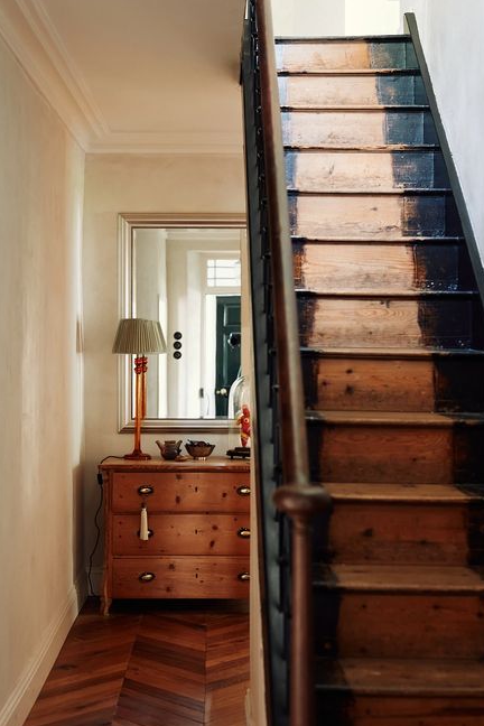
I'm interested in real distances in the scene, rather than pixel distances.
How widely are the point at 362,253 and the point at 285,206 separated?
1.04m

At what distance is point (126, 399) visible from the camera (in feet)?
16.0

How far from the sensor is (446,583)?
1971 mm

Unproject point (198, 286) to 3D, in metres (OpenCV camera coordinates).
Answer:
(-0.27, -0.48, 4.87)

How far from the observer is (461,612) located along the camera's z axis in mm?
1966

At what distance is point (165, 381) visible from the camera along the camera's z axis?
16.1 ft

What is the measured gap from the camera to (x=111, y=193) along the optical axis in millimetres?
4894

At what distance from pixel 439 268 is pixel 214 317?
2243 mm

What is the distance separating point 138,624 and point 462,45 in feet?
10.8

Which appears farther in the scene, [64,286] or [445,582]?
[64,286]

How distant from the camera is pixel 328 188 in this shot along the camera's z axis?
3.10 meters

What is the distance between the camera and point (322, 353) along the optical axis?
2468mm

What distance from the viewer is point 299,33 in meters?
5.29

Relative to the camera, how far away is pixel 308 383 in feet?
8.16

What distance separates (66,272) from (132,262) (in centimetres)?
71

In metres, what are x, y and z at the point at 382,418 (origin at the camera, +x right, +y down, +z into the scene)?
(0.42, 0.17, 2.31)

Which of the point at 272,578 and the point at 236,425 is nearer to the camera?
the point at 272,578

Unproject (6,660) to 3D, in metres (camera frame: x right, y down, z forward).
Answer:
(-0.90, 1.14, 2.97)

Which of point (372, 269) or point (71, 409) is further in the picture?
point (71, 409)

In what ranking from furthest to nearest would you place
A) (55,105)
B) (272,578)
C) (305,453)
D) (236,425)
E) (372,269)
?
(236,425) → (55,105) → (372,269) → (272,578) → (305,453)

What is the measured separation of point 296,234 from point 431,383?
83 centimetres

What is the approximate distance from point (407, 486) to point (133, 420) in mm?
2892

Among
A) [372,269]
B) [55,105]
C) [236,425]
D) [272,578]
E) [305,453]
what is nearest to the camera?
[305,453]
